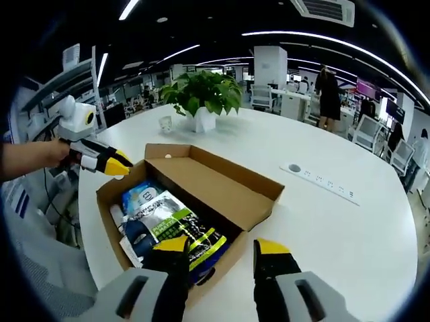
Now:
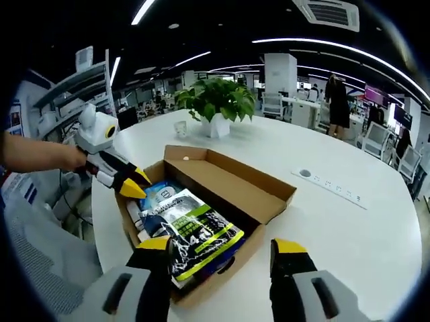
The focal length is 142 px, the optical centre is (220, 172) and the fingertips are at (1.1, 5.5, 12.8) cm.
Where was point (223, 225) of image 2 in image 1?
[204, 230]
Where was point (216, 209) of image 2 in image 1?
[196, 213]
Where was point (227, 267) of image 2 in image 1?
[209, 277]
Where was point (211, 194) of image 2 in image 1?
[191, 197]
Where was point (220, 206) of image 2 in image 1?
[200, 209]
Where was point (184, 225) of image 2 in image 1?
[164, 231]
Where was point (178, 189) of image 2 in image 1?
[160, 190]
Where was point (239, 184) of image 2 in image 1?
[223, 183]
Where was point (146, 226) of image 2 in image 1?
[127, 232]
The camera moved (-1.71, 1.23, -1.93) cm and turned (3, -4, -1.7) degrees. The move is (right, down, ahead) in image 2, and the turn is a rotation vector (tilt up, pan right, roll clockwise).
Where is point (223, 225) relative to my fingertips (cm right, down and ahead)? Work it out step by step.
In image 1: (204, 230)
Lens distortion: too large to triangulate
Depth by eye ≈ 21.1 cm
Right of the camera ≈ 0.4 cm
Down from the camera ≈ 8.2 cm
From the fingertips = (right, down, depth) - fingertips = (0.4, 8.2, 21.1) - (1.1, 5.5, 12.8) = (-0.7, 2.7, 8.3) cm
Is that point where the fingertips would close? no
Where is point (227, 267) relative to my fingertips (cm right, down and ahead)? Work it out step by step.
In image 1: (209, 277)
Lens distortion: too large to triangulate
Depth by eye ≈ 14.0 cm
Right of the camera ≈ 0.8 cm
Down from the camera ≈ 11.2 cm
From the fingertips = (right, down, depth) - fingertips = (0.8, 11.2, 14.0) - (1.1, 5.5, 12.8) = (-0.3, 5.7, 1.2) cm
Is that point where the fingertips would close? no
